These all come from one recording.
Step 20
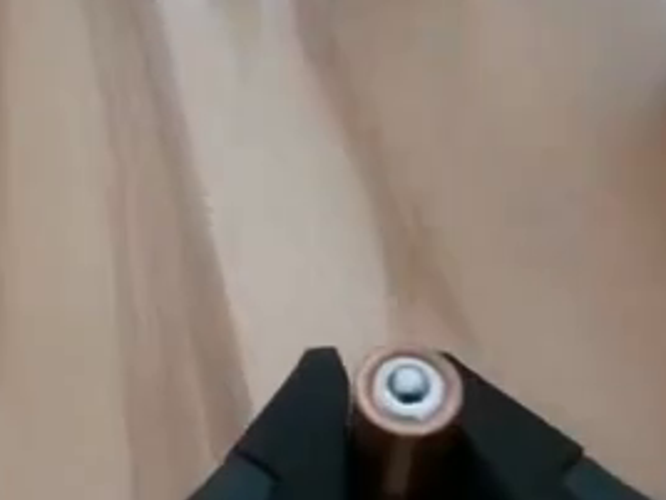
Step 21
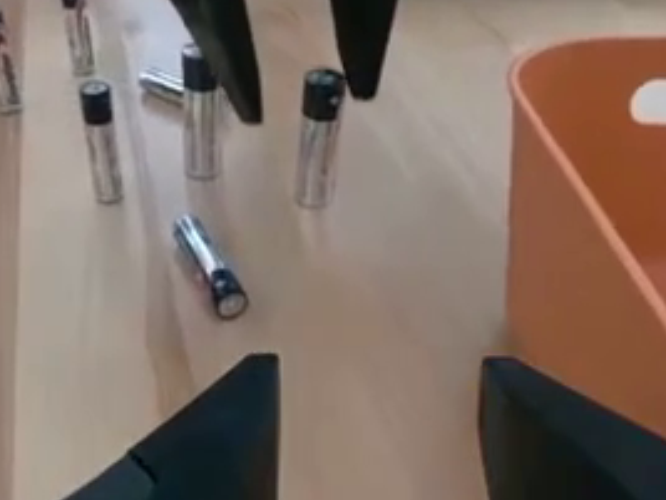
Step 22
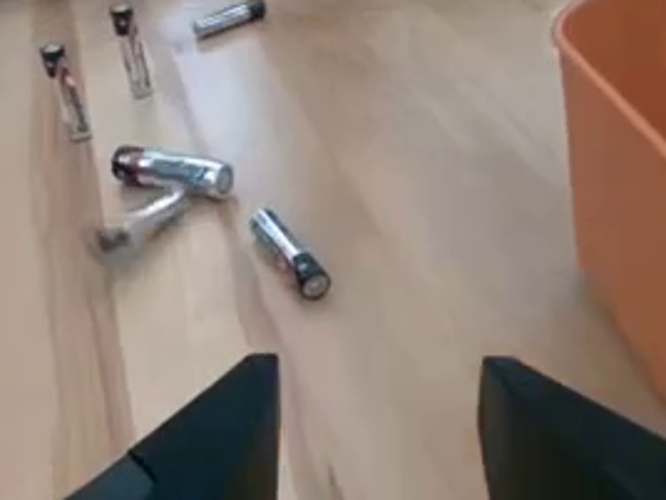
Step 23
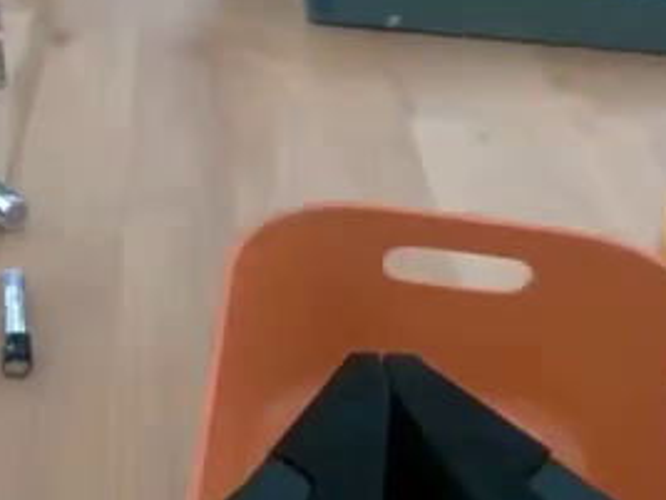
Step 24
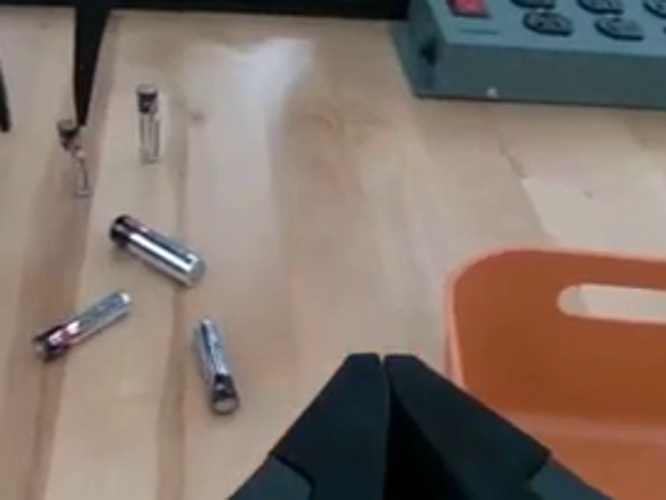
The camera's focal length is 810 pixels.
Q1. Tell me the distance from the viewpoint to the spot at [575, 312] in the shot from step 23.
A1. About 10.1 inches from the camera.

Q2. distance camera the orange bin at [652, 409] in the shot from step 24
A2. About 12.4 inches.

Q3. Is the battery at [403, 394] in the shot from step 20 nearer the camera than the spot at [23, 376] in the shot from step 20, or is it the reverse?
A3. Closer: the battery at [403, 394] in the shot from step 20

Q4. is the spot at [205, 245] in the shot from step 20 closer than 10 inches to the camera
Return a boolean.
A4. True

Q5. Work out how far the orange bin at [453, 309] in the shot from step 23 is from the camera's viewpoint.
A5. The depth is 10.4 inches.

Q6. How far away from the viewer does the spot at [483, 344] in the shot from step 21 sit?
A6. Its depth is about 9.4 inches.

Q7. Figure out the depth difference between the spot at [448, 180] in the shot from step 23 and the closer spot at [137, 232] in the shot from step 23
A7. Roughly 2.2 inches farther from the camera.

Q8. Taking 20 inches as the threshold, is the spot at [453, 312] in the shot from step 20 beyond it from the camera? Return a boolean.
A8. False

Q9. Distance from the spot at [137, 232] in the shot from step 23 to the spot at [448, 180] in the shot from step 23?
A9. Somewhere around 5.9 inches.

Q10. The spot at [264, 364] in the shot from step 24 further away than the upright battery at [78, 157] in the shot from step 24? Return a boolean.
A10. False

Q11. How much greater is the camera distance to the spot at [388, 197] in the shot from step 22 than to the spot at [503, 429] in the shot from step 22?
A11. Estimated 8.0 inches.

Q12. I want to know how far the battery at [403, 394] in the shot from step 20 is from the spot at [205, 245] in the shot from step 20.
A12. I'd say 4.4 inches.

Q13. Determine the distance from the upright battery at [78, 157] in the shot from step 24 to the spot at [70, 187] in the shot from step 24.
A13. I'd say 0.7 inches.

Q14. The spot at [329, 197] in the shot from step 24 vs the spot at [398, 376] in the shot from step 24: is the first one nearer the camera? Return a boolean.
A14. False

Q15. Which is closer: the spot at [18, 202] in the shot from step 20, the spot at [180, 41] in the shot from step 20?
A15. The spot at [18, 202] in the shot from step 20 is closer to the camera.

